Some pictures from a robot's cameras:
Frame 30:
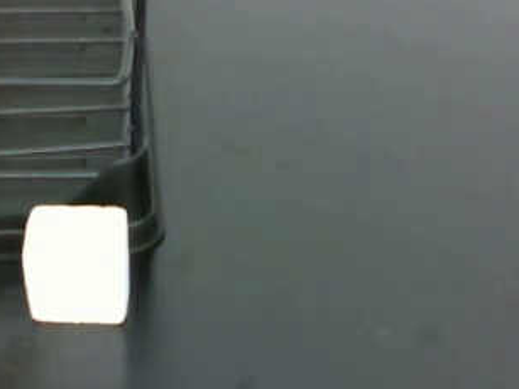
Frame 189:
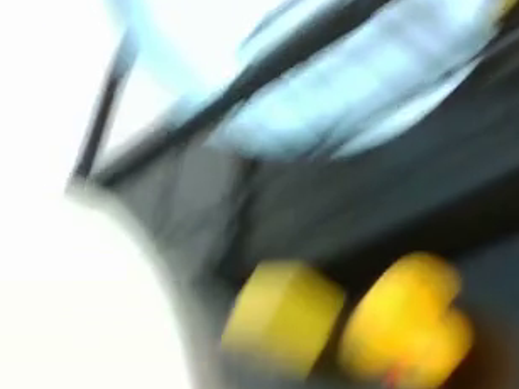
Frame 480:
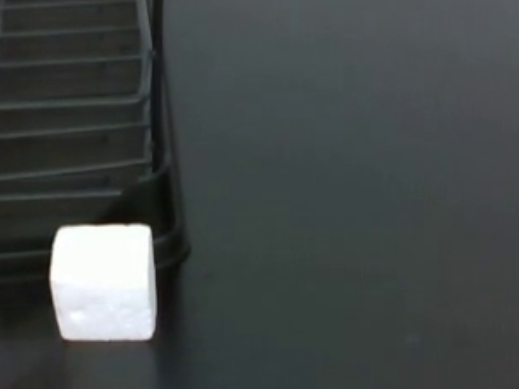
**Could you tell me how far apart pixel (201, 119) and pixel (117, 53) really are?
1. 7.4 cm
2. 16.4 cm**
1. 7.4 cm

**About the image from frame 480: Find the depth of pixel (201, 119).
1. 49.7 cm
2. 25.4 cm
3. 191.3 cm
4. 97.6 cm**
1. 49.7 cm

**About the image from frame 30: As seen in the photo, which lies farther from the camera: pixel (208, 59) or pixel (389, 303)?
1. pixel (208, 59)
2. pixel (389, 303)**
1. pixel (208, 59)

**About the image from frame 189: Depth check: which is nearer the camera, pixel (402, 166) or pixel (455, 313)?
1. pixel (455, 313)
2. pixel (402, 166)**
1. pixel (455, 313)

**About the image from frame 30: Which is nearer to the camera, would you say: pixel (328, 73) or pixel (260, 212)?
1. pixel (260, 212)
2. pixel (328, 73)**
1. pixel (260, 212)

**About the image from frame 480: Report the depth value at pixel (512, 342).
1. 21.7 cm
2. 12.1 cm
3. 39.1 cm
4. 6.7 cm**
3. 39.1 cm

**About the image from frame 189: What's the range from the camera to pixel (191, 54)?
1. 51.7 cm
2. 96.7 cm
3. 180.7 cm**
1. 51.7 cm

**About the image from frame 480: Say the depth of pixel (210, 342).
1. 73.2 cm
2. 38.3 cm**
2. 38.3 cm

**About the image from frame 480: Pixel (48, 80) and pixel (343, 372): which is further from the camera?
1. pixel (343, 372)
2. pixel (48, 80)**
2. pixel (48, 80)

